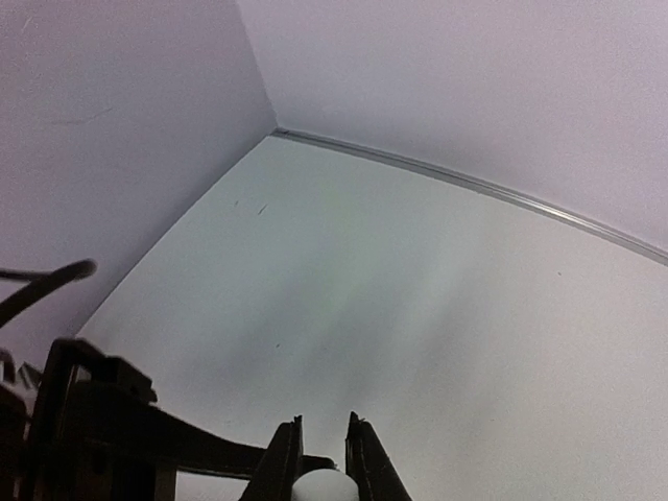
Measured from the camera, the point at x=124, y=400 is 9.3 cm away.
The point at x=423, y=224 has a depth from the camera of 52.4 cm.
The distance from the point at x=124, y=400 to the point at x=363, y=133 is 68.1 cm.
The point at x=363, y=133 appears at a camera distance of 69.6 cm.
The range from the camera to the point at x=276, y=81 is 71.7 cm.
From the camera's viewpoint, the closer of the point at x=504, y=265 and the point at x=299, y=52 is the point at x=504, y=265.
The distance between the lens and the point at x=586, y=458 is 28.1 cm.
